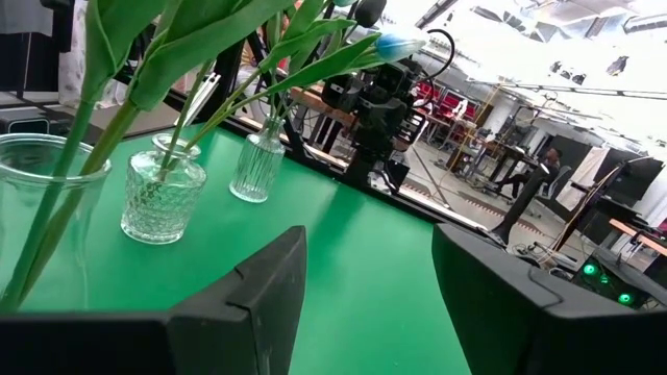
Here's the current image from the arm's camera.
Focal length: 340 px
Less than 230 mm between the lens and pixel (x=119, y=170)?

no

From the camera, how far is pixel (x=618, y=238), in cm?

317.1 cm

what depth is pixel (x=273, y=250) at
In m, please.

0.086 m

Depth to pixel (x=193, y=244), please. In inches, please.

13.9 in

